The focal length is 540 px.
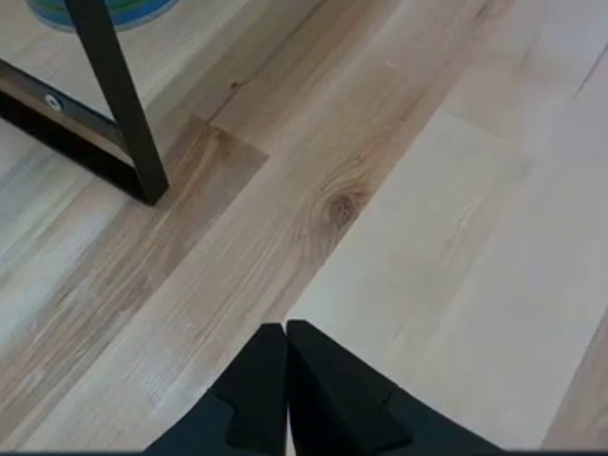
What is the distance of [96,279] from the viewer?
192 mm

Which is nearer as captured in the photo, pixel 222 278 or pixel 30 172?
pixel 222 278

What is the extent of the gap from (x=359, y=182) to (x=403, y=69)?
0.06m

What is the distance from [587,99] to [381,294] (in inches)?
4.94

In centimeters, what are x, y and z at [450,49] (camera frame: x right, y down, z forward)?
(6.4, -7.9, 25.4)

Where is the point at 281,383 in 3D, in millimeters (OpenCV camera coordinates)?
(-3, 22, 76)

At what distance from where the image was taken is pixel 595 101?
0.787ft

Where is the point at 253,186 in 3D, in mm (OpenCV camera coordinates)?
(-21, -16, 215)

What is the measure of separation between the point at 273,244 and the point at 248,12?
88 mm

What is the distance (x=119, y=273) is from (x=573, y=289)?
0.526ft

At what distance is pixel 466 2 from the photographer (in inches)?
10.59

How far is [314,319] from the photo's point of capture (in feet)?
0.62

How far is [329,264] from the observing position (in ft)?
0.65

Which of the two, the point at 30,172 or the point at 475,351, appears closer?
the point at 475,351

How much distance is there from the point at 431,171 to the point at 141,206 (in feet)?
0.38

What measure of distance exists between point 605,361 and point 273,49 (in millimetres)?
180

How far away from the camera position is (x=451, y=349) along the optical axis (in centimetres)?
18.5

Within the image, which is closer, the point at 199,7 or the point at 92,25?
the point at 92,25

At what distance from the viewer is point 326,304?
191 mm

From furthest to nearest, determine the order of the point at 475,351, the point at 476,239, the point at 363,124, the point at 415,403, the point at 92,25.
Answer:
the point at 363,124 > the point at 476,239 > the point at 475,351 > the point at 92,25 > the point at 415,403

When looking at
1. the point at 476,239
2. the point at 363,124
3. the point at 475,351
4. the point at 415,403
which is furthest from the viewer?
the point at 363,124

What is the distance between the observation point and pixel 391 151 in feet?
0.74

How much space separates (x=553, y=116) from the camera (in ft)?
0.77
